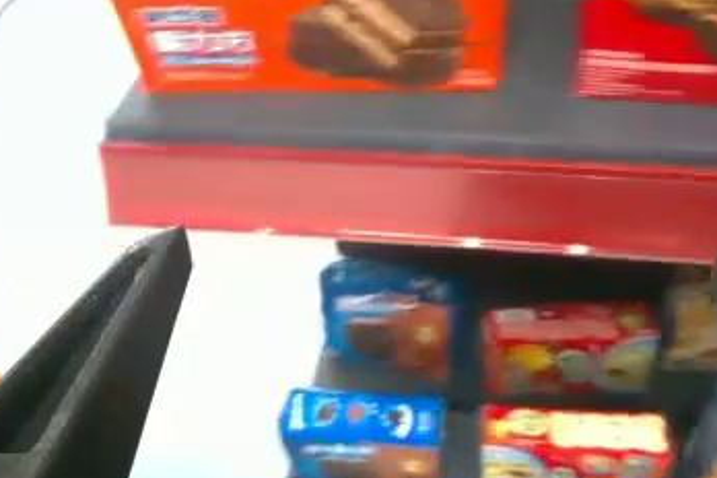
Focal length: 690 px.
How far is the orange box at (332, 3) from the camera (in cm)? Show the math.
Physical span ~ 16.8 cm
Endpoints: (114, 3), (503, 3)
Span in pixels = 503 - 114 = 389 px
Distance = focal length * physical span / span in pixels = 690 * 16.8 / 389 = 29.8 cm
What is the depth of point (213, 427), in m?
1.203
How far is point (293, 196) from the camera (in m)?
0.306
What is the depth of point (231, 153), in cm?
30.4
